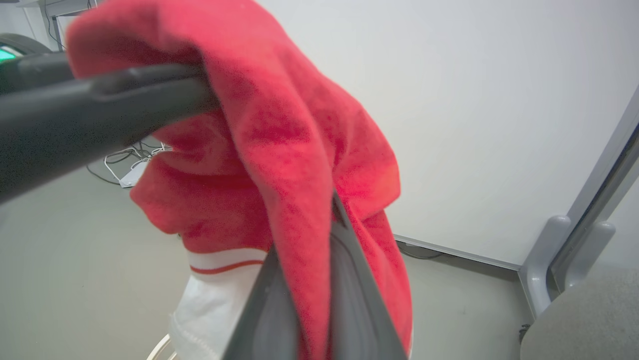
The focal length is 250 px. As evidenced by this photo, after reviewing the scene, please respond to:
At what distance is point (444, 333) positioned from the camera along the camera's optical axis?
1.724ft

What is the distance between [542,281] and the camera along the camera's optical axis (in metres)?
0.538

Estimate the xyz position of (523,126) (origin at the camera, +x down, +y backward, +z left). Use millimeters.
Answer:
(-95, -442, -384)

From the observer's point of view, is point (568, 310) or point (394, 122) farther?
point (394, 122)

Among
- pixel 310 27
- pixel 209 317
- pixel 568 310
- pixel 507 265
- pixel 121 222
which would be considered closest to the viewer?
pixel 209 317

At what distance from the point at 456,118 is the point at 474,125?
36mm

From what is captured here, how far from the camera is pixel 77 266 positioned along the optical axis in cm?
68.5

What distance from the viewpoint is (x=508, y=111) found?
440mm

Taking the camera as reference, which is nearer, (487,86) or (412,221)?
(487,86)

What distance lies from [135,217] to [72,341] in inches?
17.43

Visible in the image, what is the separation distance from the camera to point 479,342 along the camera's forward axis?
50.4 cm

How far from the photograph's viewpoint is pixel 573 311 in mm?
303

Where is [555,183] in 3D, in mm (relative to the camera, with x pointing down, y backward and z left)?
(12, -464, -471)

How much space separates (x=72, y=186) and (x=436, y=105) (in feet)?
4.816

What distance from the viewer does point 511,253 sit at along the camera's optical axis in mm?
571

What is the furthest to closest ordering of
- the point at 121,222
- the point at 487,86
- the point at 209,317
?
the point at 121,222 > the point at 487,86 > the point at 209,317

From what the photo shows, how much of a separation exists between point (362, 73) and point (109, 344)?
79.7 centimetres

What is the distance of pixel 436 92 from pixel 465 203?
26.3 centimetres

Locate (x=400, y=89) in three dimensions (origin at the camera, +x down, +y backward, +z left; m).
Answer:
(-0.180, -0.496, -0.168)

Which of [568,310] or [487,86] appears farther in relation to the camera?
[487,86]

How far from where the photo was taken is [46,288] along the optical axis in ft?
2.022

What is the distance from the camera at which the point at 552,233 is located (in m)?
0.507

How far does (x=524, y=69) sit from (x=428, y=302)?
0.530 meters
